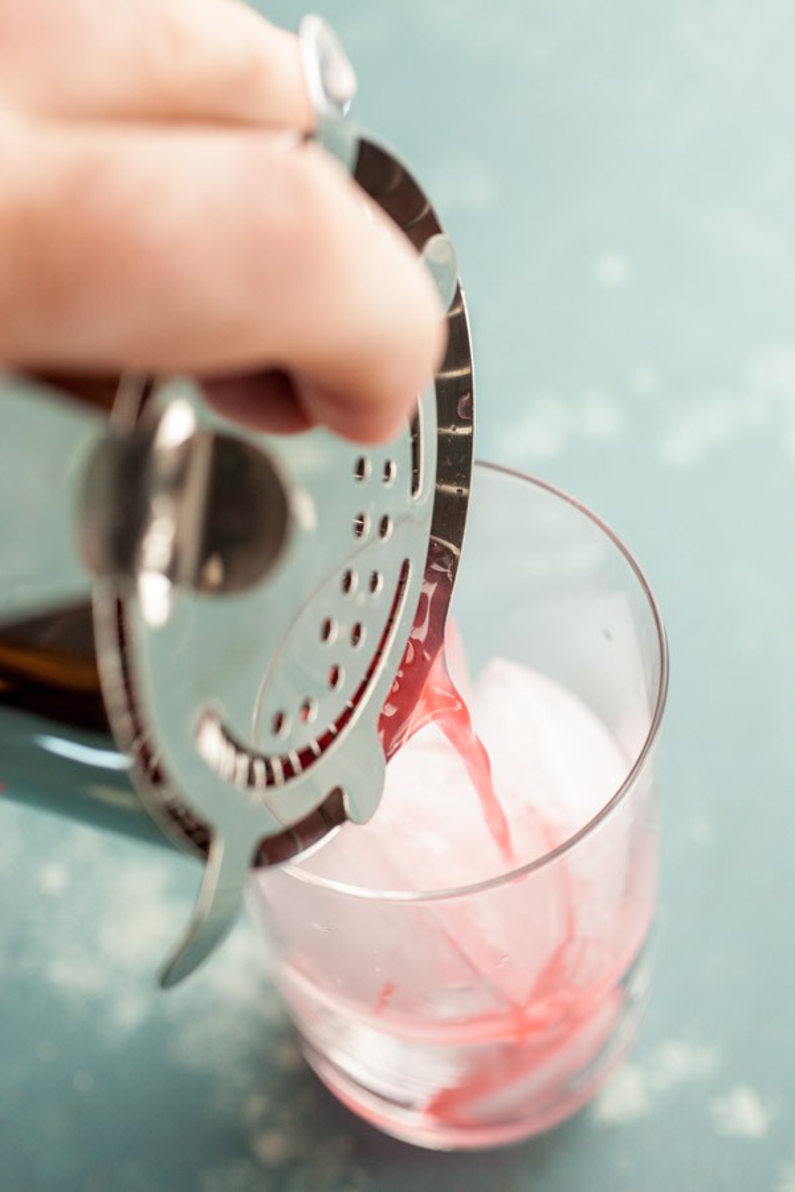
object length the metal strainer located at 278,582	12.3 centimeters
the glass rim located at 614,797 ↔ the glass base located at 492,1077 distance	6.5 centimeters
